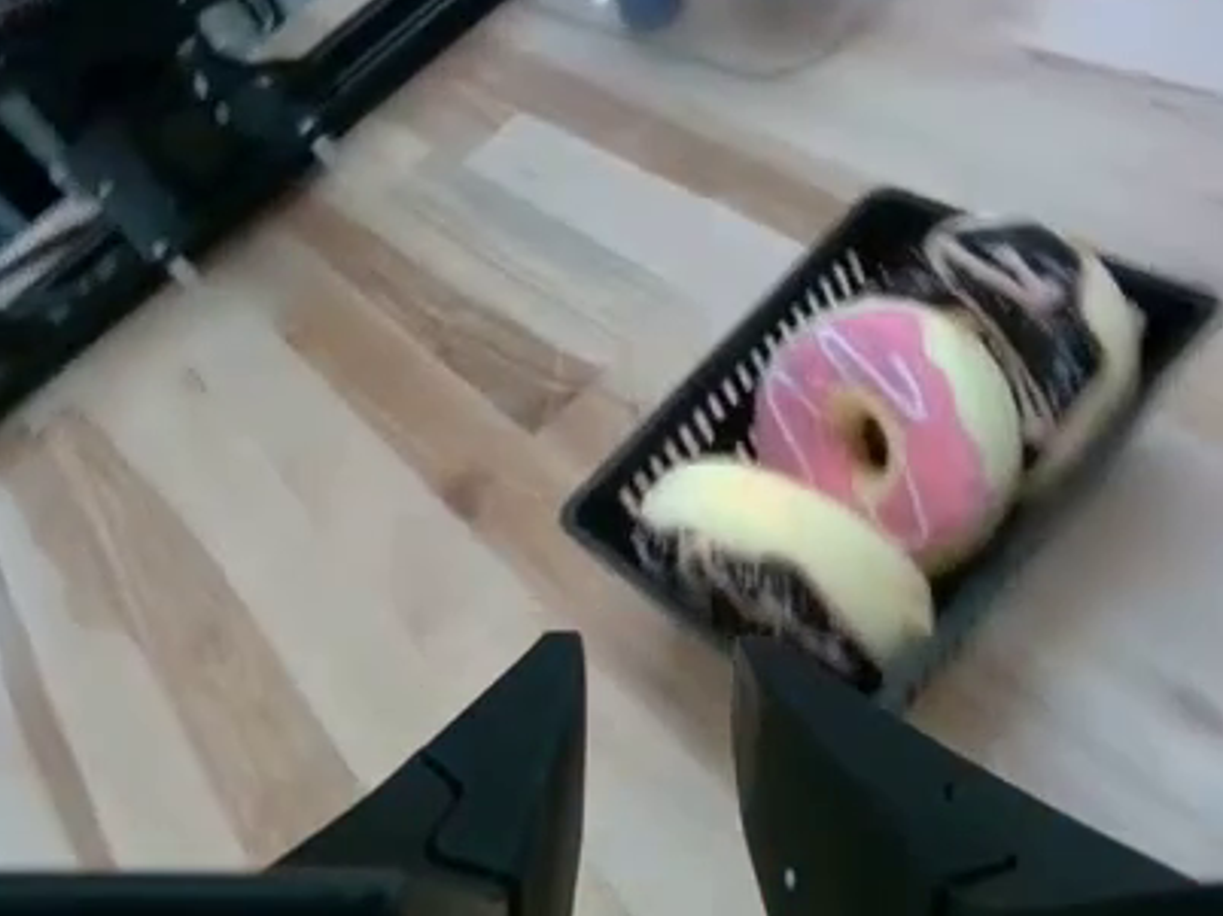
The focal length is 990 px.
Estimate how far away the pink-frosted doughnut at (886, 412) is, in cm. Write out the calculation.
Physical size ≈ 7.6 cm
Edges: (785, 344), (1012, 491)
Apparent size = √((1012 - 785)² + (491 - 344)²) = 270 px
Distance from the camera = focal length × physical size / apparent size = 990 × 7.6 / 270 = 27.9 cm
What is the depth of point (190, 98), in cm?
54.2
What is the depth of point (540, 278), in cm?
45.1
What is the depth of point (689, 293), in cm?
40.9
